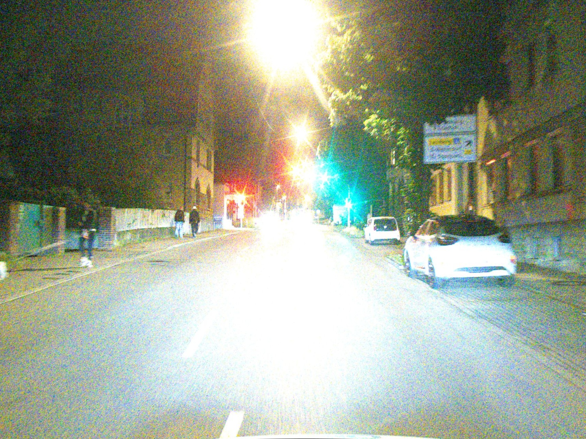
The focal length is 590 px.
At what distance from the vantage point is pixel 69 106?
137 ft

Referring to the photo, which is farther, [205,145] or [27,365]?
[205,145]

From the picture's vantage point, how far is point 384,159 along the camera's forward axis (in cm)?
5626

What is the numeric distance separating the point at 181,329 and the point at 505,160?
51.8 ft

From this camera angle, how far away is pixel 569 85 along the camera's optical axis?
15.2 m

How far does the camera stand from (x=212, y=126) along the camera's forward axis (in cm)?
4909

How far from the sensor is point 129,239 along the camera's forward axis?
87.5 feet

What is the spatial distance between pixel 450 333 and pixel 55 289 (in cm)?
799

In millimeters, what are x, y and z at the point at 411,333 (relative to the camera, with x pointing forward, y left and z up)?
(7965, -1594, -1468)

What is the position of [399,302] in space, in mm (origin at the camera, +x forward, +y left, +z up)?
(10678, -1920, -1432)

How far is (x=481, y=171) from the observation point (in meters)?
23.2

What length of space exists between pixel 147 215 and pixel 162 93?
14.8 m

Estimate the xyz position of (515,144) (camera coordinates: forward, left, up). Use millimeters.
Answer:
(19145, -7274, 2336)

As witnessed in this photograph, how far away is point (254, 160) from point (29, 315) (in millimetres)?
56369

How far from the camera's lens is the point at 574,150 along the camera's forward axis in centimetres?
1489

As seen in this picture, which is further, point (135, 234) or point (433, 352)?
point (135, 234)

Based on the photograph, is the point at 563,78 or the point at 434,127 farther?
the point at 434,127

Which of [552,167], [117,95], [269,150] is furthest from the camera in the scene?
[269,150]

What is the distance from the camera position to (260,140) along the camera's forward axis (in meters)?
69.5

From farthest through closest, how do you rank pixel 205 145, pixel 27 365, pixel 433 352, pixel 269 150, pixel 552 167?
pixel 269 150, pixel 205 145, pixel 552 167, pixel 433 352, pixel 27 365

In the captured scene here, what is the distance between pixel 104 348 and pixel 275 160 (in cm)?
6089

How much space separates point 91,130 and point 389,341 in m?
38.1

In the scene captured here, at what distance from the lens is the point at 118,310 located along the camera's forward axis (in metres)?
9.47
